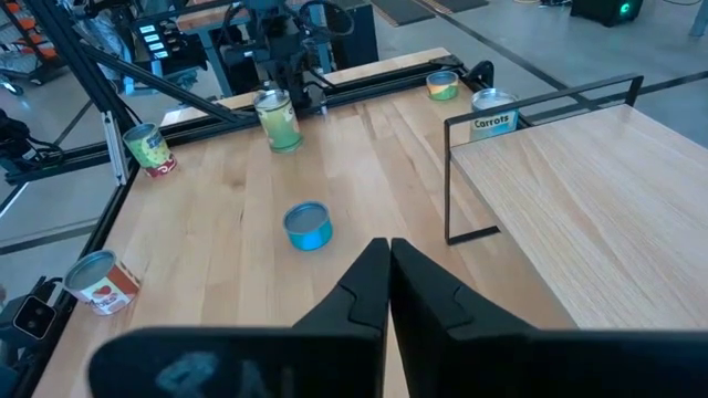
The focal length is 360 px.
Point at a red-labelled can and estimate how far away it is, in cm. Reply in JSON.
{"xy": [102, 282], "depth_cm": 44.2}
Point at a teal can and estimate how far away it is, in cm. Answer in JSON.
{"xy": [305, 221], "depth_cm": 50.0}
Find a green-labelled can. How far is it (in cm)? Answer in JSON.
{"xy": [271, 103], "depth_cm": 63.3}
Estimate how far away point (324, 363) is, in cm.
3.4
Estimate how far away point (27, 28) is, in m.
3.646
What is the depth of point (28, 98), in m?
3.708
